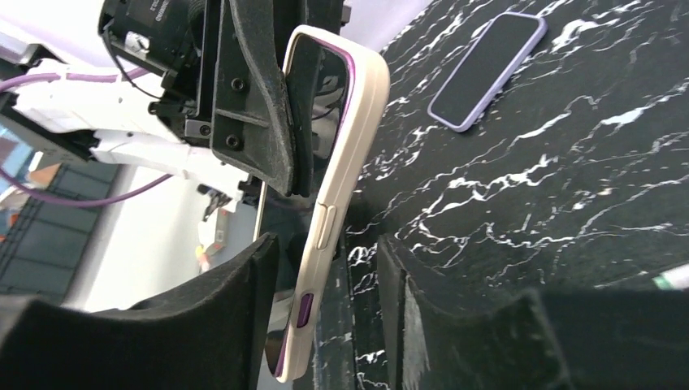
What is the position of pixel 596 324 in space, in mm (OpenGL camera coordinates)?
(24, -12, -33)

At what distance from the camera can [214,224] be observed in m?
0.90

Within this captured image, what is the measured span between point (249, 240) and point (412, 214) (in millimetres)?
449

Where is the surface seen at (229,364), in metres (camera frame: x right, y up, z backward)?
(-0.028, -0.039, -0.083)

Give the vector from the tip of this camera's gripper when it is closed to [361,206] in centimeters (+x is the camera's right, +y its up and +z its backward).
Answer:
(3.2, 0.6, -37.3)

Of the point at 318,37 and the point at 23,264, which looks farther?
the point at 23,264

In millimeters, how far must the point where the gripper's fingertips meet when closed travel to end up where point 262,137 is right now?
57

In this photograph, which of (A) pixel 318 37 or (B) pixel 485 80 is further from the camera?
(B) pixel 485 80

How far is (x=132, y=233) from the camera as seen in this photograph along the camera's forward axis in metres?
2.14

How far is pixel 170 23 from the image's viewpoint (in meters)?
0.23

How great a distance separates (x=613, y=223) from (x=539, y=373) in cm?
30.7

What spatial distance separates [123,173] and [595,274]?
8.656 ft

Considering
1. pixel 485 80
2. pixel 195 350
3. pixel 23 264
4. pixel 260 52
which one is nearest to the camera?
pixel 195 350

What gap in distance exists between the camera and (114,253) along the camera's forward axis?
2.03m

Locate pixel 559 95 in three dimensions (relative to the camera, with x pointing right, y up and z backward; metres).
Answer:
(0.214, 0.103, -0.349)

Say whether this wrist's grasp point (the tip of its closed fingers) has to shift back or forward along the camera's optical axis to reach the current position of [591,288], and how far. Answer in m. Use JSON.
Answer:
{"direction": "forward", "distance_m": 0.119}

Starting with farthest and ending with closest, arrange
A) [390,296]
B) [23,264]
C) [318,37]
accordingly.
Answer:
[23,264], [318,37], [390,296]

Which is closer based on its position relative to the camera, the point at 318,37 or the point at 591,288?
the point at 318,37

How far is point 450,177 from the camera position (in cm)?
41.5

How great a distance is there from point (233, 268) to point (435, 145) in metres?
0.39

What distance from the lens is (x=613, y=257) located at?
26.7 cm

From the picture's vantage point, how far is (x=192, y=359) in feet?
0.21

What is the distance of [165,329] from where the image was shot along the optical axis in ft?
0.17

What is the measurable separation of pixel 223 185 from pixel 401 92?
0.30m

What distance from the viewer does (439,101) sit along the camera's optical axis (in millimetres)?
461

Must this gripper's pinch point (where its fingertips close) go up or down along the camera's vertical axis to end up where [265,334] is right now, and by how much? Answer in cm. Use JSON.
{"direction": "down", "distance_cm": 2.9}
